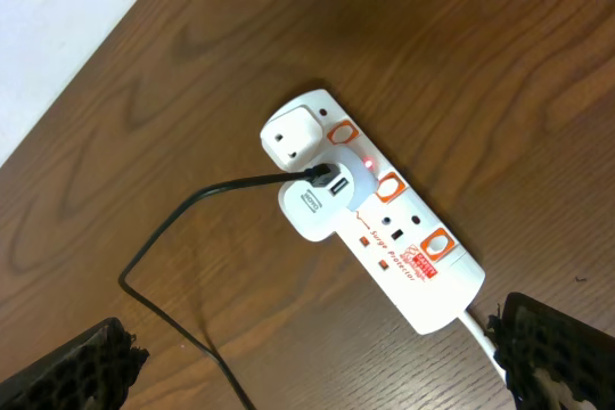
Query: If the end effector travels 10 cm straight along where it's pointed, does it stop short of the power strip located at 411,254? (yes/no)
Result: Yes.
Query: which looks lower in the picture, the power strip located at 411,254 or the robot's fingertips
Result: The robot's fingertips.
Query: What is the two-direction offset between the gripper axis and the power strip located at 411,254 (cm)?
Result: right: 8.1, down: 7.7
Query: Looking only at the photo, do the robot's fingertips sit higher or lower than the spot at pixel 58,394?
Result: Higher.
